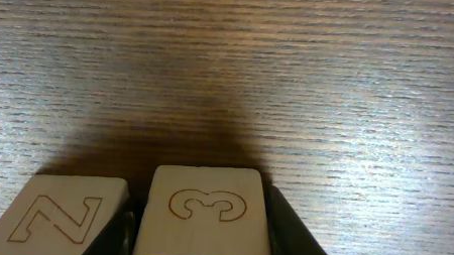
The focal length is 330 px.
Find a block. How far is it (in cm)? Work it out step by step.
Pixel: (203, 237)
Opposite edges: (142, 220), (265, 220)
Size in pixels = 265 - 142 = 123 px
Real size ≈ 2.9 cm
Distance = focal length * real size / size in pixels = 330 * 2.9 / 123 = 7.8 cm
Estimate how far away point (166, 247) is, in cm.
7.0
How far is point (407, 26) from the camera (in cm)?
7.3
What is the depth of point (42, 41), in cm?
8.1
